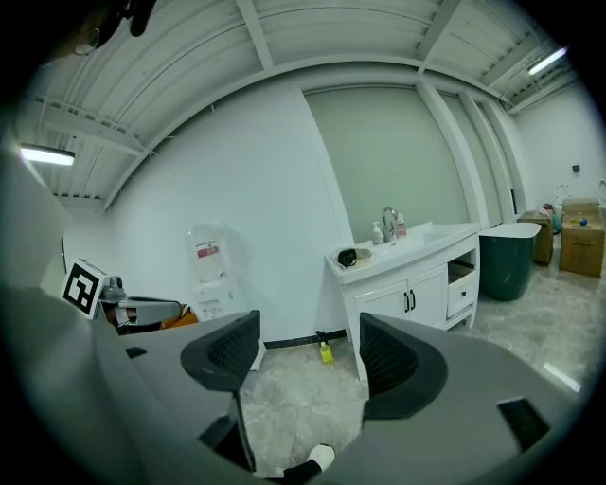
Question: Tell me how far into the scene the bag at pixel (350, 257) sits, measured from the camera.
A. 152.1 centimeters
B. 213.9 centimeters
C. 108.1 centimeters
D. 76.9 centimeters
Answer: D.

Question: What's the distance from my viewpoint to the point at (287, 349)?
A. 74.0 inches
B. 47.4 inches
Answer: B.

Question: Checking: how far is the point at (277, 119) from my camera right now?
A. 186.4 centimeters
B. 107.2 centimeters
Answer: B.

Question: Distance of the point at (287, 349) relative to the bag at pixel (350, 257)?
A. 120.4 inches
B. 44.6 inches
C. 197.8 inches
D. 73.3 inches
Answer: B.

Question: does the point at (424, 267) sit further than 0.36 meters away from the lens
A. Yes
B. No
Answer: A.

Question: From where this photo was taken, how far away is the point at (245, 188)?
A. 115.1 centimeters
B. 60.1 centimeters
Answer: A.

